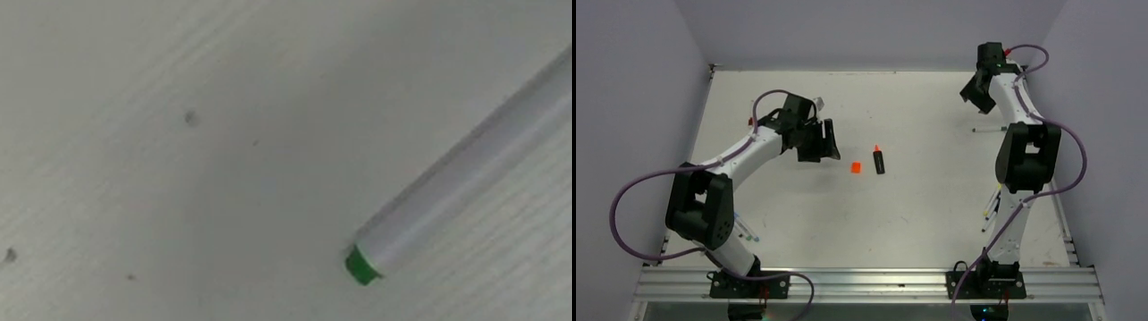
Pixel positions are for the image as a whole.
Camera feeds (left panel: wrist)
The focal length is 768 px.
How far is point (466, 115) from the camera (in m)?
0.218
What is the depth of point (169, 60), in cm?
22.7
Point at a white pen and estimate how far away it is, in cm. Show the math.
Position in the image: (494, 156)
Edges: (515, 94), (549, 133)
Size in pixels = sqrt((549 - 515)^2 + (133 - 94)^2) = 52 px
True size ≈ 1.5 cm
Distance from the camera = focal length * true size / size in pixels = 768 * 1.5 / 52 = 22.2 cm
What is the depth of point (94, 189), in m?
0.240
